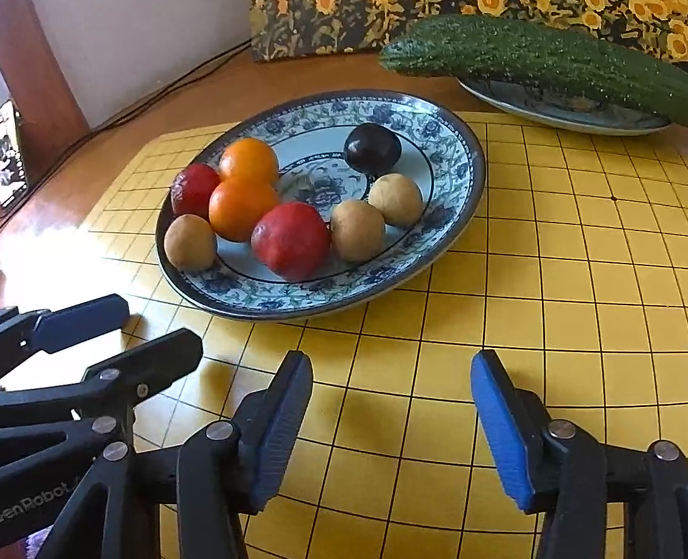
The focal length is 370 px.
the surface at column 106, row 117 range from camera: 43.8 cm
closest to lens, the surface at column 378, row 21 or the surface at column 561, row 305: the surface at column 561, row 305
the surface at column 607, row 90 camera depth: 15.4 cm
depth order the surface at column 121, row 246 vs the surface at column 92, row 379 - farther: the surface at column 121, row 246
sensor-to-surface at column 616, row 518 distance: 7.7 cm
